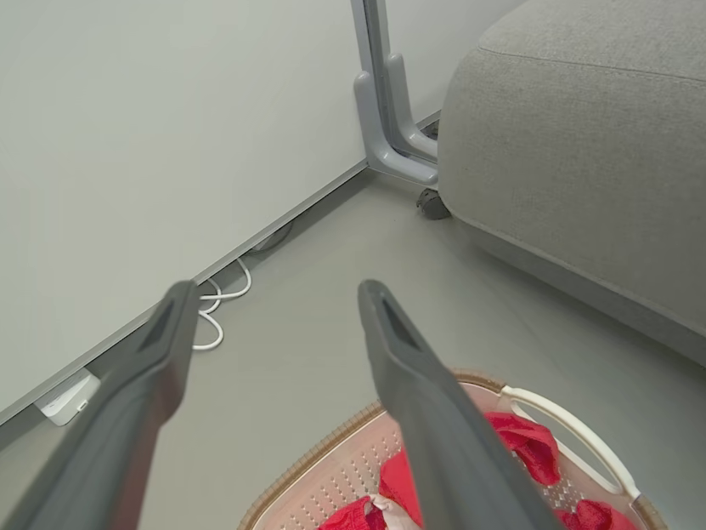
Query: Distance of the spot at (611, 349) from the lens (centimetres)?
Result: 57.2cm
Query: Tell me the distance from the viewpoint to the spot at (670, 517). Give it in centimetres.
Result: 43.3cm
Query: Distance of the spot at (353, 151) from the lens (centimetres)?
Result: 81.9cm
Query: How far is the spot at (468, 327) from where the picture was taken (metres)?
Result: 0.634m
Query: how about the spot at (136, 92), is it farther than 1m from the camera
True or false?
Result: false
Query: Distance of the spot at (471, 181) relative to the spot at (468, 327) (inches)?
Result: 8.4in
